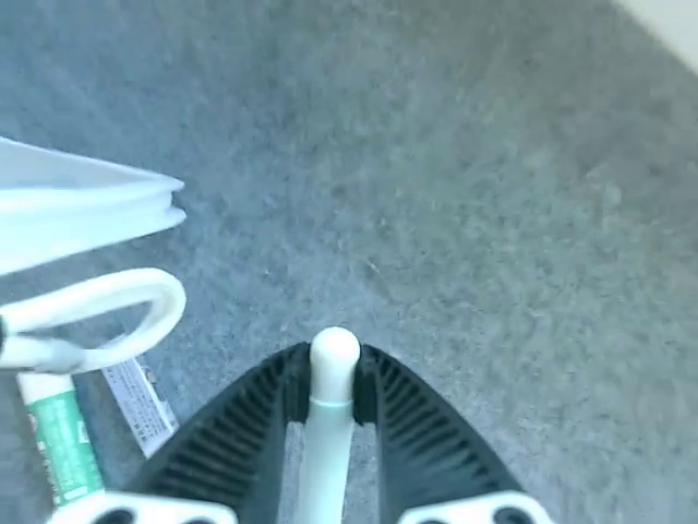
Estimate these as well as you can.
the smooth white round-tipped stick at 326,447 further than 200 millimeters from cam
a: Yes
b: No
b: No
the surface at 620,100 further than 600 millimeters from cam
a: No
b: Yes
a: No
the surface at 207,95 further than 600 millimeters from cam
a: No
b: Yes
a: No
the surface at 76,491 further than 440 millimeters from cam
a: No
b: Yes
a: No
the surface at 579,348 further than 200 millimeters from cam
a: Yes
b: No
a: Yes
the surface at 514,167 further than 100 millimeters from cam
a: No
b: Yes
b: Yes
